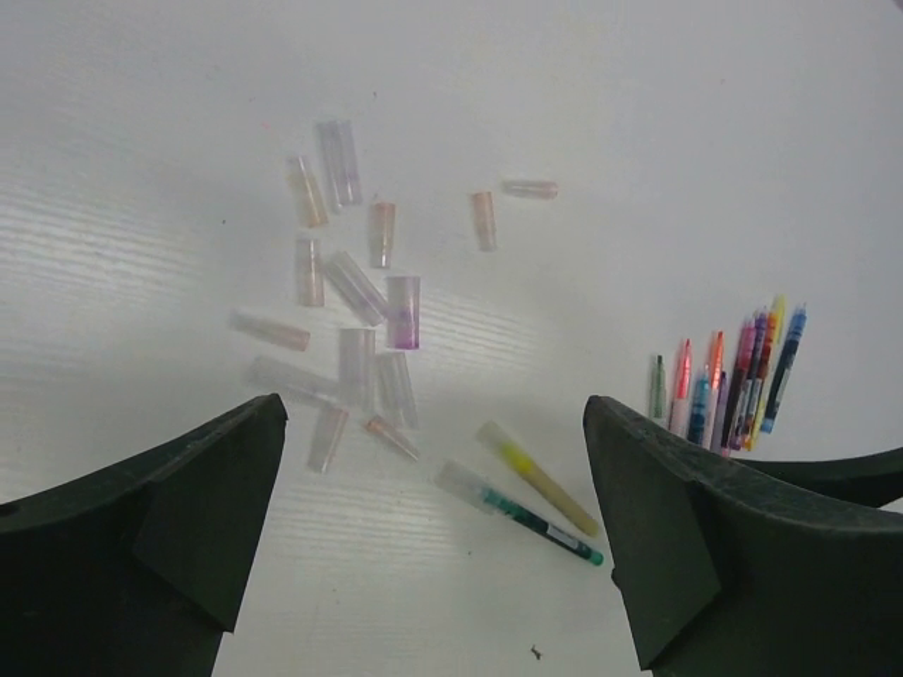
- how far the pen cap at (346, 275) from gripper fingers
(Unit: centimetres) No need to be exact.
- 15 cm.
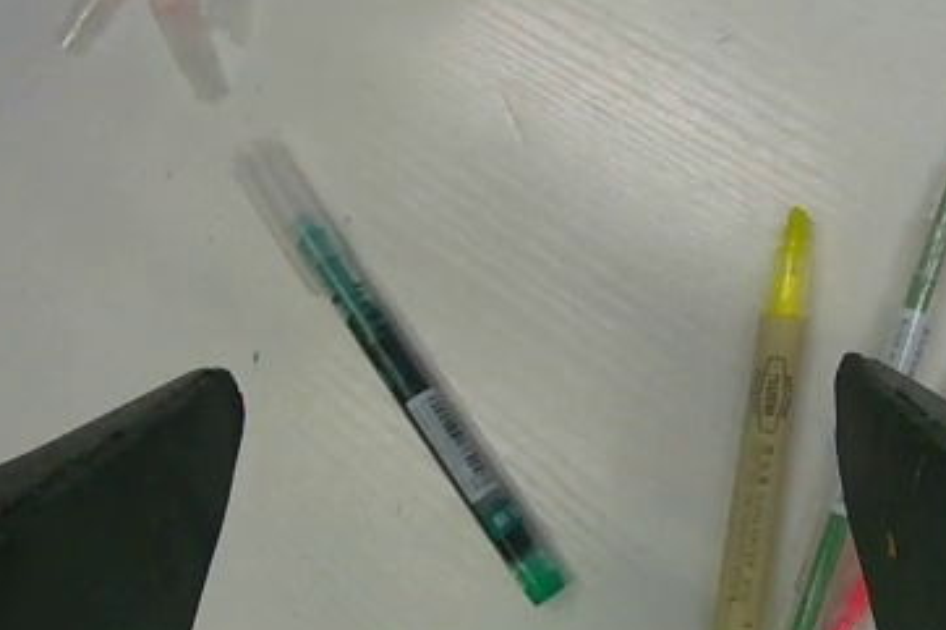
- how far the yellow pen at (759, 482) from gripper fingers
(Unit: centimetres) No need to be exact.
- 11 cm.
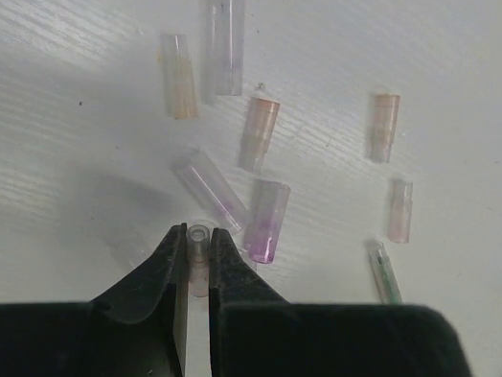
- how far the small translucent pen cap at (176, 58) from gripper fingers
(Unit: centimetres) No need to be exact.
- 7 cm.
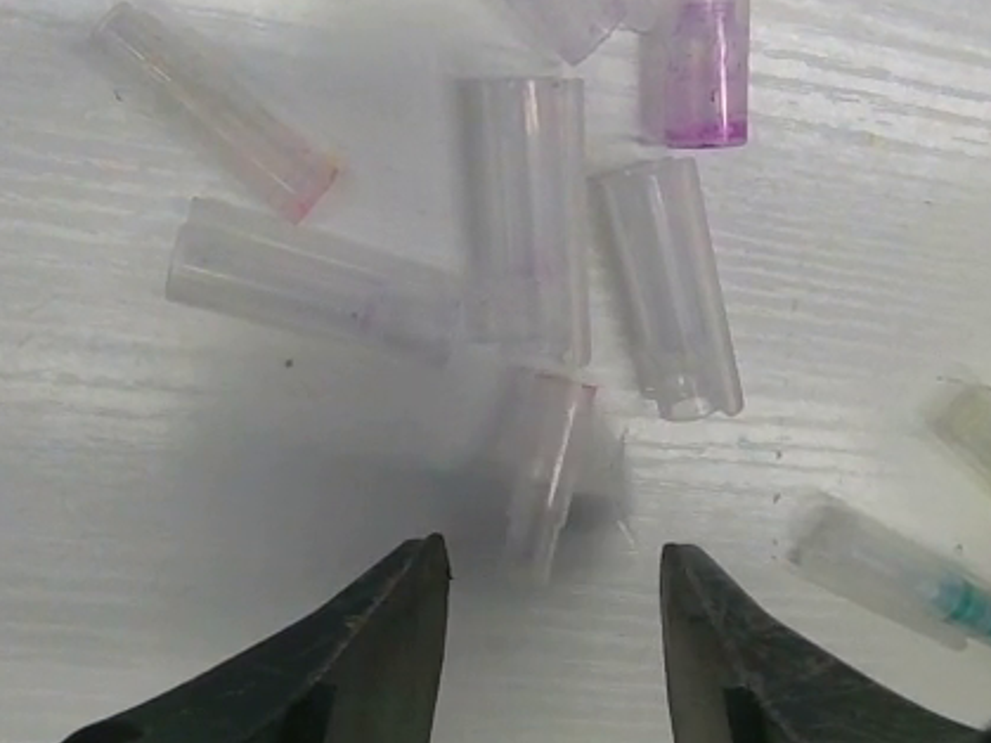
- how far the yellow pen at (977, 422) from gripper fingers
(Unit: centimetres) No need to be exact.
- 8 cm.
